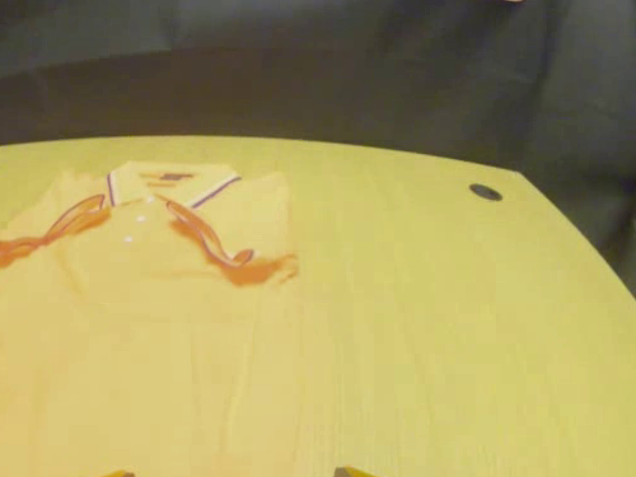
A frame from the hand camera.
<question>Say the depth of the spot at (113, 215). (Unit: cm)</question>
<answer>Roughly 40.0cm.</answer>
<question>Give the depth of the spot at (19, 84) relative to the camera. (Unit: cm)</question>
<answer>Estimated at 59.2cm.</answer>
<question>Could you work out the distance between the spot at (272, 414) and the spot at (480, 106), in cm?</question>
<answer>~66.4cm</answer>
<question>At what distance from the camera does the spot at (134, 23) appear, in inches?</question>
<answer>Maybe 22.1in.</answer>
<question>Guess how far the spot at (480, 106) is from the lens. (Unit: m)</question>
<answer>Close to 0.651m.</answer>
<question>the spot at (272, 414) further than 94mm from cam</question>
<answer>yes</answer>
